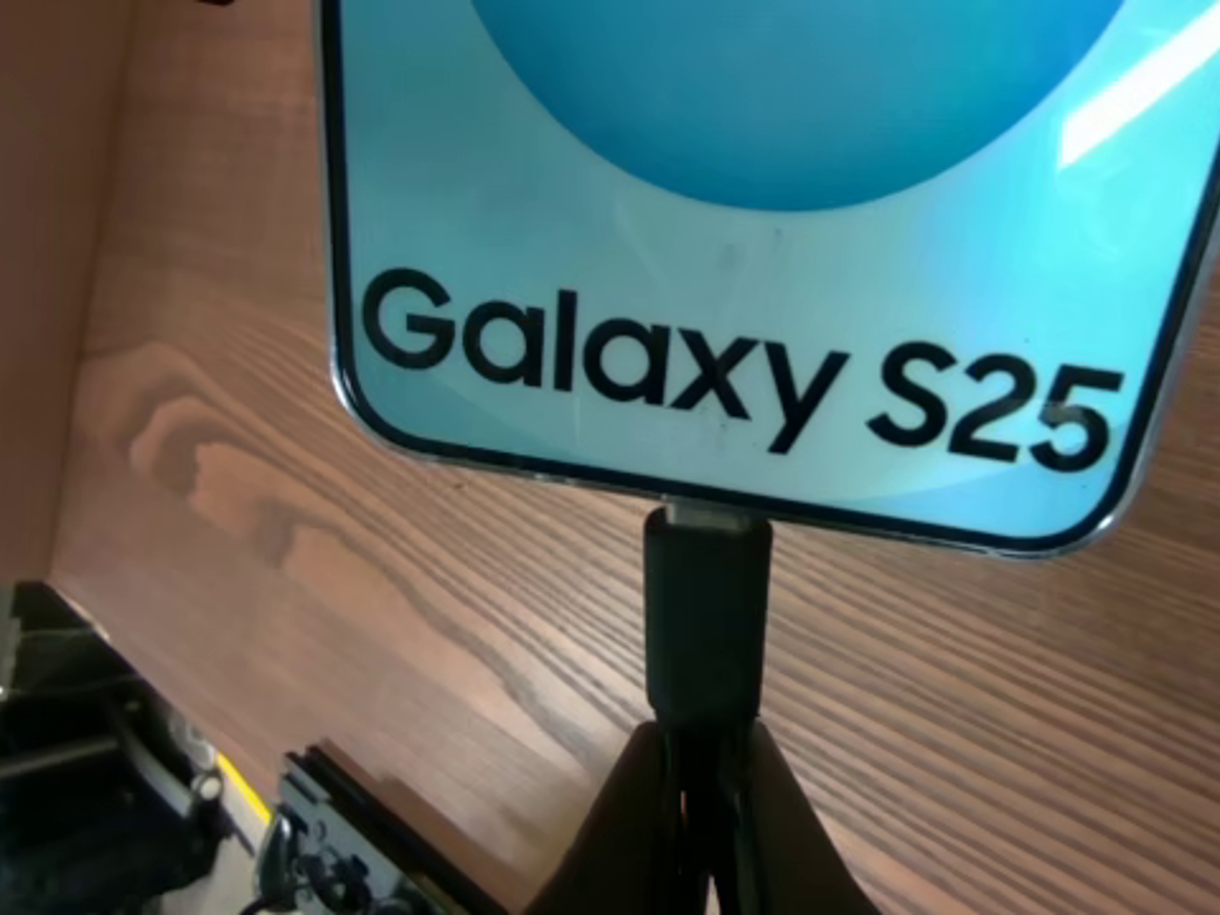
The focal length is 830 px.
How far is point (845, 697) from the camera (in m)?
0.306
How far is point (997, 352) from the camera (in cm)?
6.3
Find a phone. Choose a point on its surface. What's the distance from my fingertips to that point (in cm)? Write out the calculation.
Where the fingertips would meet: pixel (701, 758), depth ≈ 9.5 cm
Phone: pixel (771, 250), depth ≈ 6.3 cm
Ahead = object depth - fingertip depth = 6.3 - 9.5 = -3.2 cm
Right of the fingertips ≈ 0.5 cm
Down from the fingertips ≈ -5.1 cm
Straight-line distance = √(ahead² + right² + down²) = √((-3.2)² + 0.5² + (-5.1)²) = 6.0 cm
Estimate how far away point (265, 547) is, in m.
0.517
